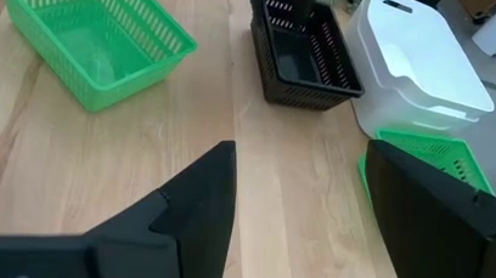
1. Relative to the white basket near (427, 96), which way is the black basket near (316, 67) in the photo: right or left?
left
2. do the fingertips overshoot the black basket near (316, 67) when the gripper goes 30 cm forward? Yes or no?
No
